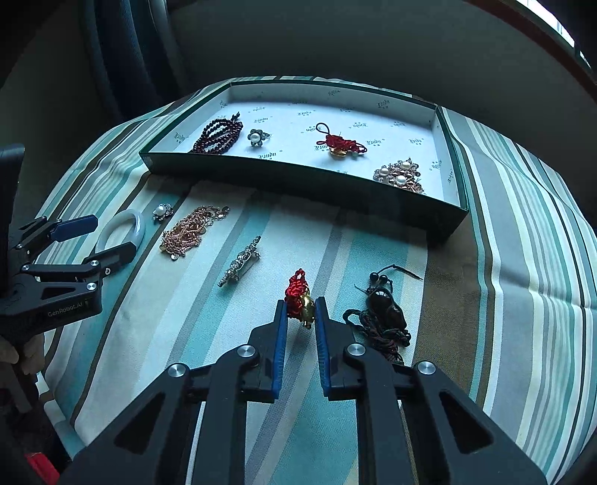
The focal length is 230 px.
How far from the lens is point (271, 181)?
181mm

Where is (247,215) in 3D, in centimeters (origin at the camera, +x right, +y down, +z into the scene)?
(-4.5, -2.9, 18.2)

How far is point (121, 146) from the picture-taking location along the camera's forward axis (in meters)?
0.296

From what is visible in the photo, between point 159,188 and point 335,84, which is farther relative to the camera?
point 335,84

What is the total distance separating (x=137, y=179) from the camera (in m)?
0.225

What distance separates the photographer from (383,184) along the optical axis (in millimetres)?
144

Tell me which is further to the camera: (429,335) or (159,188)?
(159,188)

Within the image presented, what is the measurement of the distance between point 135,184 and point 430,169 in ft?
1.139

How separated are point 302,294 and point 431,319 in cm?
8.9

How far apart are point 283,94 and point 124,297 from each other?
1.117 feet

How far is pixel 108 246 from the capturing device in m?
0.176

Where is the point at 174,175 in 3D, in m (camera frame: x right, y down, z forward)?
(-0.141, -0.083, 0.215)

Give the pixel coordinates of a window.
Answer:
(560, 25)

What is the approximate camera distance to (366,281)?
0.147 meters

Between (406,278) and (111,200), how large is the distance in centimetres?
33.6

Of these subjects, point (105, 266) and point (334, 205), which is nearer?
point (105, 266)

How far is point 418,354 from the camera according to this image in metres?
0.118

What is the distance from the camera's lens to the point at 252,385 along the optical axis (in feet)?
0.206
